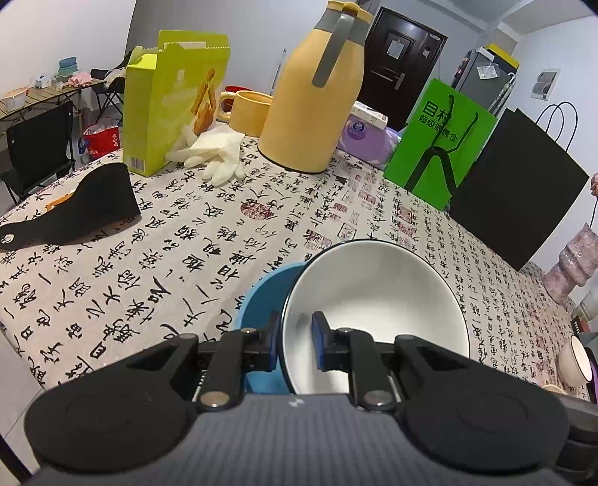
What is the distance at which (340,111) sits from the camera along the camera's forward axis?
0.432 m

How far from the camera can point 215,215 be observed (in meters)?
0.337

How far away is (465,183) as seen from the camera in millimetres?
566

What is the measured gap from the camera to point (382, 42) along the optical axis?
3.563 metres

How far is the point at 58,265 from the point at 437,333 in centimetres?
33.1

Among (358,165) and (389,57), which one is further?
(389,57)

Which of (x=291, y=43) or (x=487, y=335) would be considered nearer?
(x=487, y=335)

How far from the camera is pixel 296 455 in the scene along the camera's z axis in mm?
42

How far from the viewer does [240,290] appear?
10.60 inches

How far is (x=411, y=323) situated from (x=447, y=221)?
0.522m

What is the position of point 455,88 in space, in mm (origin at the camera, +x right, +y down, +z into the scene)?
(1740, -1769, 2337)

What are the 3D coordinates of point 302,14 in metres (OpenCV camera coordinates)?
(0.047, -2.306, 2.018)

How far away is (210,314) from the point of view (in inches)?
9.39

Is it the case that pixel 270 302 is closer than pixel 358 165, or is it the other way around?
pixel 270 302

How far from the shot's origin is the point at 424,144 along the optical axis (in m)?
0.559

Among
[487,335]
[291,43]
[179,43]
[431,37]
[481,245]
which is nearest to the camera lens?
[179,43]

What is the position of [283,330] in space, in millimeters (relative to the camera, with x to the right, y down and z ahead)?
(-6, 35, 118)

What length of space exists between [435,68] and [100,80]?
182.41 inches

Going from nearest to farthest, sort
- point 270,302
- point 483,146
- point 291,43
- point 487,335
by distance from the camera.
point 270,302 < point 487,335 < point 483,146 < point 291,43

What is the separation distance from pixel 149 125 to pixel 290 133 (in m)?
0.238

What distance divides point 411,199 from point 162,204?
522mm

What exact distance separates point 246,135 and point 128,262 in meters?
0.399

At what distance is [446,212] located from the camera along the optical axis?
0.631m
